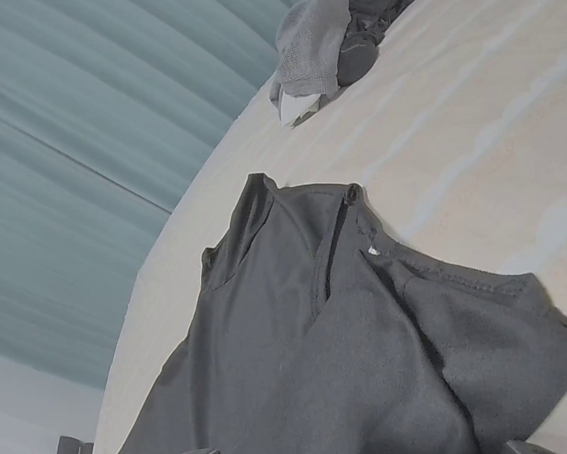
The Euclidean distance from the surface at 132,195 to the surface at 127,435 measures 1475 mm.
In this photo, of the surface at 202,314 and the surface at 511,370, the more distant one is the surface at 202,314.
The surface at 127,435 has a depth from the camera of 454 mm.
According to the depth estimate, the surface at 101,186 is 1656 mm from the camera.
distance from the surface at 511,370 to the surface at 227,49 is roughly 1724 mm
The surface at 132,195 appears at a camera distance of 1713 mm.
